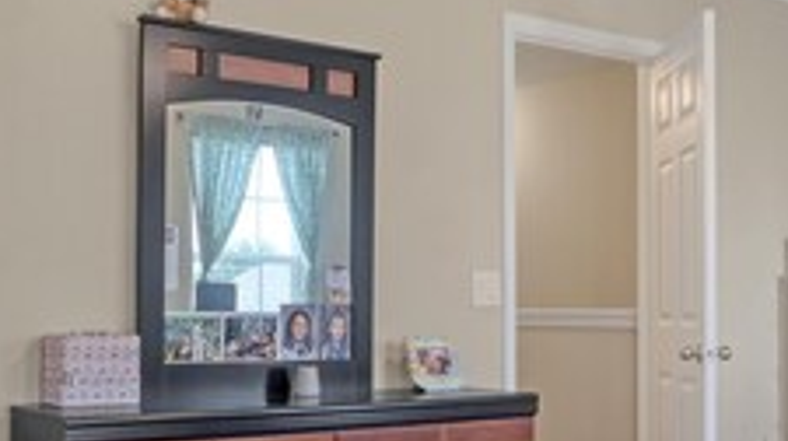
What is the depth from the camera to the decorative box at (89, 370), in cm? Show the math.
Opposite edges: (38, 370), (140, 370)
Real size across the line of sight ≈ 28.5 cm
Apparent size = 140 - 38 = 102 px
Focal length ≈ 1160 px
Depth = focal length × real size / apparent size = 1160 × 28.5 / 102 = 324.1 cm
